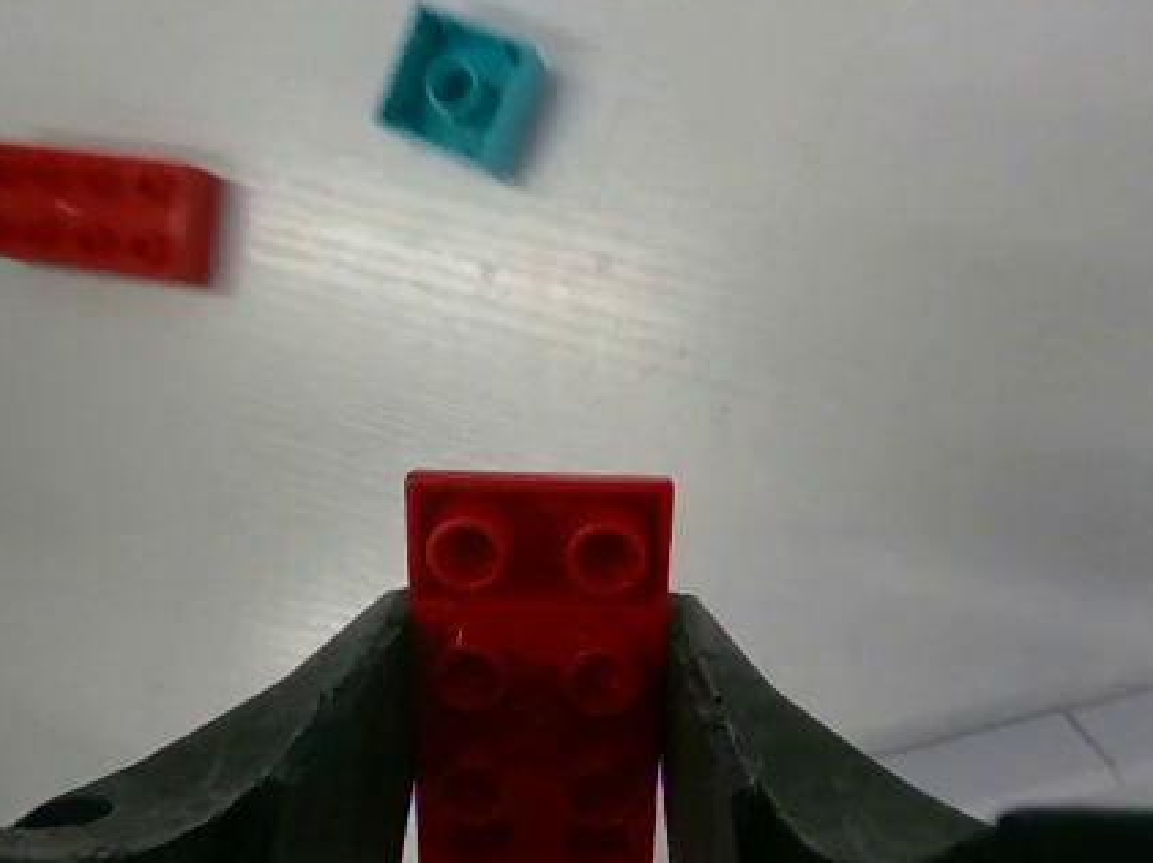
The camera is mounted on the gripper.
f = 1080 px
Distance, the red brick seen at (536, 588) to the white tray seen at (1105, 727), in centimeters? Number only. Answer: 18.8
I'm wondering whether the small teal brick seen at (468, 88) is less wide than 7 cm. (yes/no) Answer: yes
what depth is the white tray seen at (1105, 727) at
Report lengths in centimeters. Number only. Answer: 25.6
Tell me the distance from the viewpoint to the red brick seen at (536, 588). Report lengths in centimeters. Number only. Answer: 12.9
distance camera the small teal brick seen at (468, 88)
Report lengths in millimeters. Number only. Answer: 267
